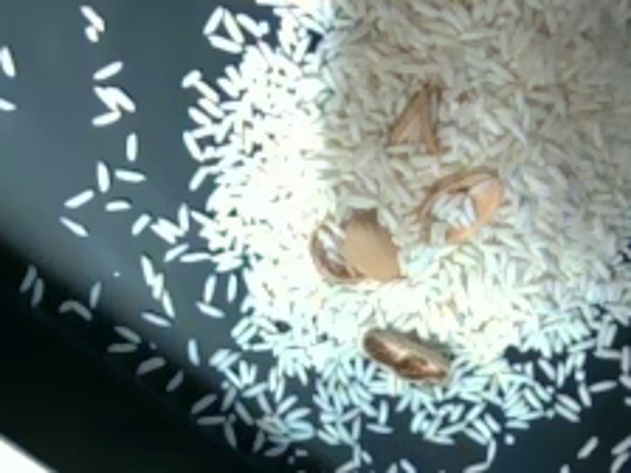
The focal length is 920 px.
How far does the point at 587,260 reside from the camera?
0.209 metres

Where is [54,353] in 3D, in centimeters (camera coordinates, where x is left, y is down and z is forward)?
(6.0, 2.7, 20.8)

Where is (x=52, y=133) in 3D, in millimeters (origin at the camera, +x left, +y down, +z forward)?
(57, -22, 202)

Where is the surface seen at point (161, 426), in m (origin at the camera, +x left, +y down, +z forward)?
(0.036, 0.045, 0.213)

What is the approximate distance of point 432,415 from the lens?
0.217 meters

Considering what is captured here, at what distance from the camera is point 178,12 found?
0.197 meters

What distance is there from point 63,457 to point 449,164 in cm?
10.2

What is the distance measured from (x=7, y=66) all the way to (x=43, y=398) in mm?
71

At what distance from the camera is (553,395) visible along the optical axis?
8.53 inches

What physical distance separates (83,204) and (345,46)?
0.067 meters

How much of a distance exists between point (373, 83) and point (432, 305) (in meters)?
0.051

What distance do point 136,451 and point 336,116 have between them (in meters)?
0.085

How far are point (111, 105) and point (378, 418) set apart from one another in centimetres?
9.4

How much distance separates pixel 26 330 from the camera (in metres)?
0.207

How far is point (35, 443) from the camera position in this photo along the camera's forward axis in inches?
6.95

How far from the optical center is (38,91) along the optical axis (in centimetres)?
20.0

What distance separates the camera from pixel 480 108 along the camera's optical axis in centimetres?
20.0

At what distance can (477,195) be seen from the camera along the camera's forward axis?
0.668ft
